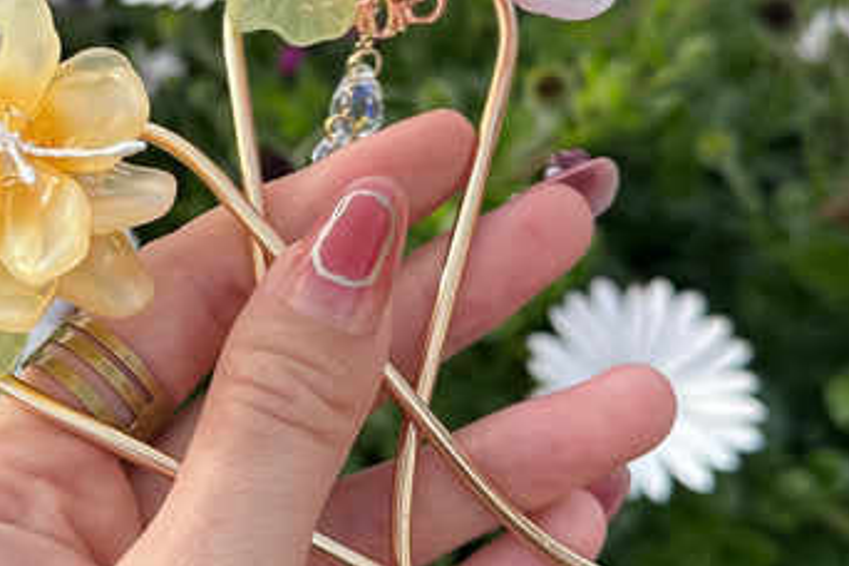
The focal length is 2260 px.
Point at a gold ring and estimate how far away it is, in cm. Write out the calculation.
Pixel: (105, 376)
Edges: (50, 333), (162, 423)
Size in pixels = sqrt((162 - 50)^2 + (423 - 333)^2) = 144 px
Real size: about 2.0 cm
Depth = focal length * real size / size in pixels = 2260 * 2.0 / 144 = 31.4 cm
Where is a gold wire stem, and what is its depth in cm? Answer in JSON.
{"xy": [445, 318], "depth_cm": 34.0}
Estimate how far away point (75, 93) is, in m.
0.301
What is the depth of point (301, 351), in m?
0.274
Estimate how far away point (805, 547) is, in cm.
43.5
